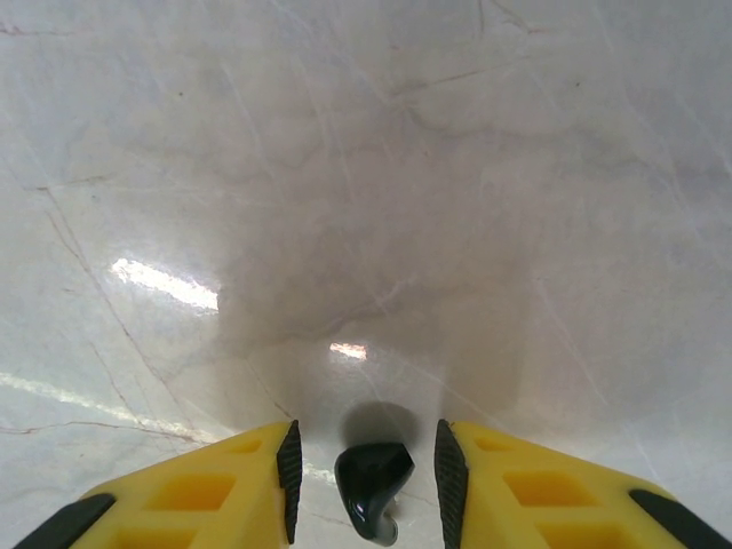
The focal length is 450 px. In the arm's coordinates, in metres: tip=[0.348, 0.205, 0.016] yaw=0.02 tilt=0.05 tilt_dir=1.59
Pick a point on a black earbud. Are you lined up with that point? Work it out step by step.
Black earbud: at (374, 486)
Going straight down, the gripper lands at: (367, 437)
Error right in the picture ≈ 0.002 m
Error up in the picture ≈ -0.008 m
Picture right, in the arm's axes = (cos(yaw), sin(yaw)) = (cos(0.02), sin(0.02)) = (1.000, 0.020)
Picture up, in the arm's axes = (-sin(yaw), cos(yaw)) = (-0.020, 1.000)
Move = error right × picture right + error up × picture up = 0.002 × (1.000, 0.020) + (-0.008) × (-0.020, 1.000) = (0.002, -0.008) m
New position = tip + move = (0.348, 0.205) + (0.002, -0.008) = (0.350, 0.197) m
Distance to move = √(0.002² + (-0.008)²) = 0.008 m
Lined up (within 0.02 m)? 0.008 < 0.02, so yes
